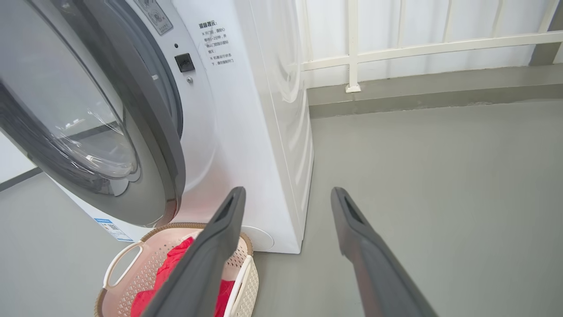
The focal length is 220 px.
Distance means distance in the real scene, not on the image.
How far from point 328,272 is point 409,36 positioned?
1166 millimetres

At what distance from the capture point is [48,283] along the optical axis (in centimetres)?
65.3

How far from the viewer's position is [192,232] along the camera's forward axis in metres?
0.522

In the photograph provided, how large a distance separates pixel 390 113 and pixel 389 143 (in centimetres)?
27.9

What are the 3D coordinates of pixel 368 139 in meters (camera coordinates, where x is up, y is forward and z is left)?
(0.164, 0.917, -0.371)

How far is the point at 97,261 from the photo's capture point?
0.686 meters

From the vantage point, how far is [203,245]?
0.245 feet

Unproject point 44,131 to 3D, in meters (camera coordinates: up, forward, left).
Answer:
(0.092, 0.403, 0.463)

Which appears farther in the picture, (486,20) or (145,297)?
(486,20)

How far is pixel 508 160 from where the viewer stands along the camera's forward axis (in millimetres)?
665

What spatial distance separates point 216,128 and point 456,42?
4.164ft

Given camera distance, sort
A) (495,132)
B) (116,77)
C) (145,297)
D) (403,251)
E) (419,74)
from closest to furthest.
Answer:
(116,77) < (145,297) < (403,251) < (495,132) < (419,74)

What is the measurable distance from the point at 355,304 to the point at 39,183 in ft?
5.966

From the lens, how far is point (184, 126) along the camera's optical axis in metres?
0.367

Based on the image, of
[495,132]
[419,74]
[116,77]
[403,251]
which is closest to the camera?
[116,77]

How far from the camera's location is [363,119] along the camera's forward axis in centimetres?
105.6

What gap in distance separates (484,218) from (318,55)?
101.7cm

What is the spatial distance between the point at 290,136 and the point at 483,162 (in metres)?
0.669

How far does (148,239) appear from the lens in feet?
1.708

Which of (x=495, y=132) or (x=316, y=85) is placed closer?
(x=495, y=132)

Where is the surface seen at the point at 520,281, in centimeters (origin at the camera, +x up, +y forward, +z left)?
(-20.9, 41.3, -48.5)

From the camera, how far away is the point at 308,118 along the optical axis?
2.454 ft

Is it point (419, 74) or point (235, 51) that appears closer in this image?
point (235, 51)
